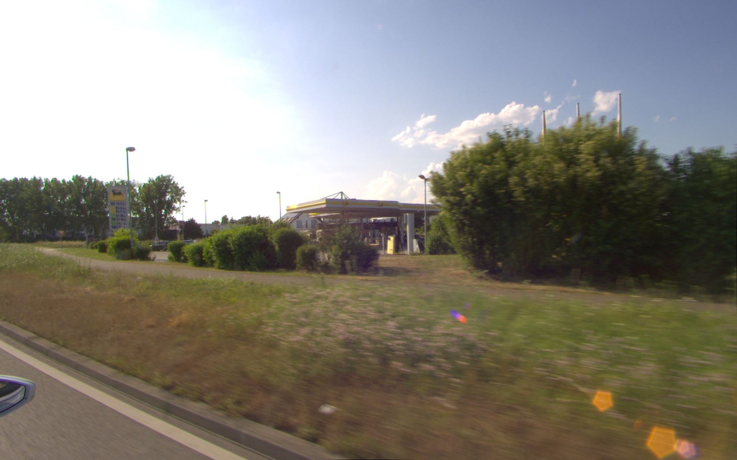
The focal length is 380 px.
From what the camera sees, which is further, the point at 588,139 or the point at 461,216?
the point at 461,216

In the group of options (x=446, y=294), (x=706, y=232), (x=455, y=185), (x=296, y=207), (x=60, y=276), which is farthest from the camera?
(x=296, y=207)

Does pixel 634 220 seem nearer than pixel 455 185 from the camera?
Yes

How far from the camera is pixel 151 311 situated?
7110 millimetres

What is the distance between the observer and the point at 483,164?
1046cm

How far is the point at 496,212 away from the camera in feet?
33.2

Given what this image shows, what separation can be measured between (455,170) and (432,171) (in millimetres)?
1663

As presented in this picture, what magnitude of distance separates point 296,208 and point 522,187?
44456 mm

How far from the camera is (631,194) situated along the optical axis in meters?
8.21

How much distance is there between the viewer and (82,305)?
7.77 meters

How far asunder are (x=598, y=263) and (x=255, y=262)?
12.2 metres

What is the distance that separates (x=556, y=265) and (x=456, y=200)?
3.03 meters

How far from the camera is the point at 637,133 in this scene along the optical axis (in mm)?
8538

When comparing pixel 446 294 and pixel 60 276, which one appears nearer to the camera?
pixel 446 294

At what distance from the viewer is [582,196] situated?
8684 mm

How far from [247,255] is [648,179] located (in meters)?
14.1

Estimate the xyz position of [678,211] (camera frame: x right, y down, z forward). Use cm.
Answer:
(677, -54, 825)

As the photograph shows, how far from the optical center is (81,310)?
22.7 ft

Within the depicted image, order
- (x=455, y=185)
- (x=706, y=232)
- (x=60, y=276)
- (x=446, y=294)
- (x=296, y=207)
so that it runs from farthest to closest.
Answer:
(x=296, y=207) > (x=60, y=276) > (x=455, y=185) > (x=706, y=232) > (x=446, y=294)

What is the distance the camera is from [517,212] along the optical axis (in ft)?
30.9

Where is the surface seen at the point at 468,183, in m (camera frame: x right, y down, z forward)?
(2.70, -1.38, 10.19)

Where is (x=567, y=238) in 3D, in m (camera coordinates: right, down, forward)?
(5.11, 0.03, 9.69)

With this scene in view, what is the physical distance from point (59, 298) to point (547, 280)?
1220cm
